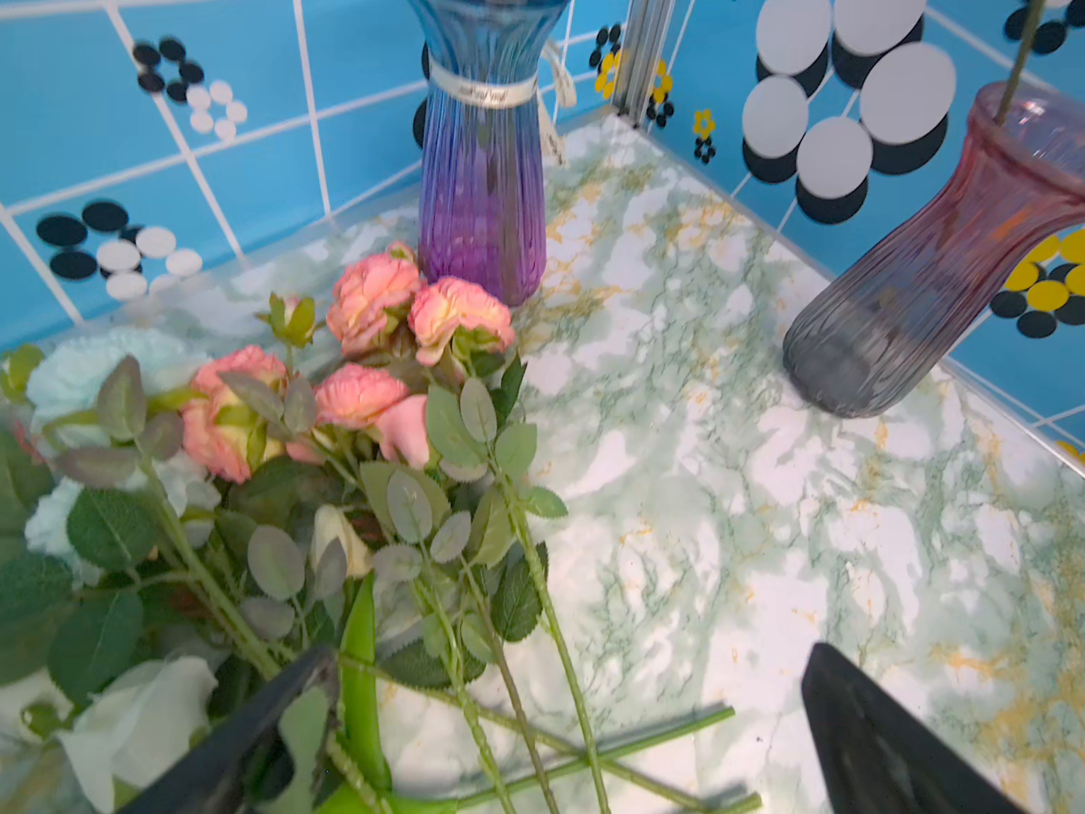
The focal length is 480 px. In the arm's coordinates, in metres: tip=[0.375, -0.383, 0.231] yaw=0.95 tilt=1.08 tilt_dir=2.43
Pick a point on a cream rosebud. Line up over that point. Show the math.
Cream rosebud: pixel (137, 722)
Spot straight below the gripper: (501, 721)
Gap right in the image ≈ -0.156 m
Gap up in the image ≈ -0.003 m
Image right, in the arm's axes = (cos(yaw), sin(yaw)) = (cos(0.95), sin(0.95)) = (0.582, 0.813)
Image up, in the arm's axes = (-sin(yaw), cos(yaw)) = (-0.813, 0.582)
Move = gap right * image right + gap up * image up = -0.156 * (0.582, 0.813) + (-0.003) * (-0.813, 0.582) = (-0.088, -0.129) m
New position = tip + move = (0.375, -0.383) + (-0.088, -0.129) = (0.287, -0.512) m
Length of the move = sqrt((-0.088)^2 + (-0.129)^2) = 0.156 m
Lined up to begin with (within 0.02 m)? 0.156 >= 0.02, so no
